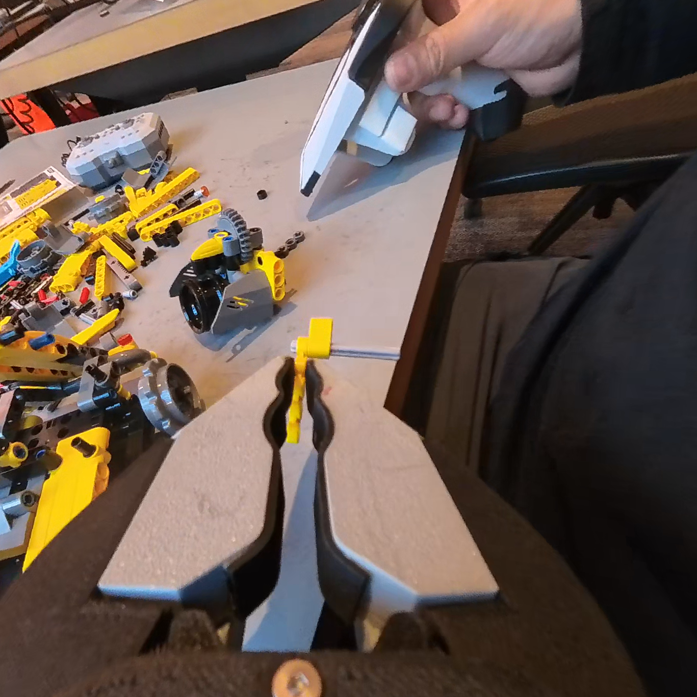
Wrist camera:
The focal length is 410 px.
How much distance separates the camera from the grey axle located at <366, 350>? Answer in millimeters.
209 mm
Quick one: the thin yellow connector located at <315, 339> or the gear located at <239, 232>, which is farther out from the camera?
The gear
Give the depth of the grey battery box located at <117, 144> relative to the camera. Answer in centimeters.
41.4 cm
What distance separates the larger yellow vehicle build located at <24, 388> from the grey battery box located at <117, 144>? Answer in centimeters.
31.7 cm
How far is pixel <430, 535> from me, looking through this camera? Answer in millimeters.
71 mm
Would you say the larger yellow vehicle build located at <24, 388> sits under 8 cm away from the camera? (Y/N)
N
